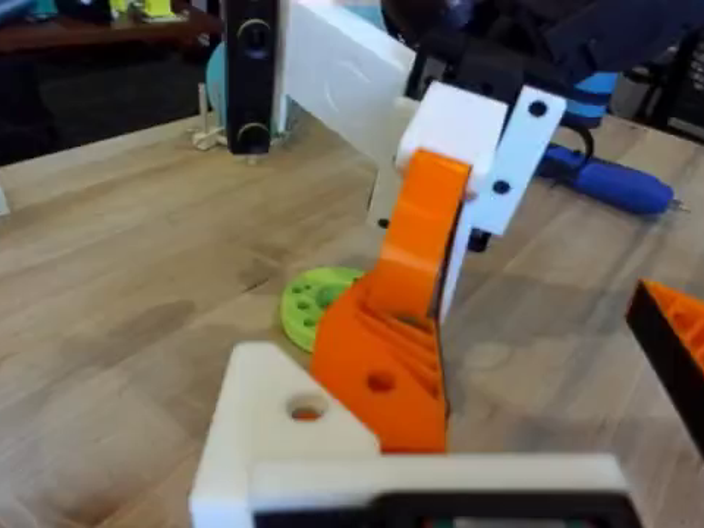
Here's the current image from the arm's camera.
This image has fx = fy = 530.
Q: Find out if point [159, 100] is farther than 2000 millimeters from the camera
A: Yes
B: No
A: A
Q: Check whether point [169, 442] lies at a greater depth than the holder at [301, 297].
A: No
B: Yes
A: A
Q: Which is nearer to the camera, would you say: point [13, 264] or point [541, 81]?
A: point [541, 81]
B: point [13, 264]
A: A
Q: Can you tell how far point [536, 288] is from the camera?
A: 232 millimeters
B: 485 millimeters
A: B
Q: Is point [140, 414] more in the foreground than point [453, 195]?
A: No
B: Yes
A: A
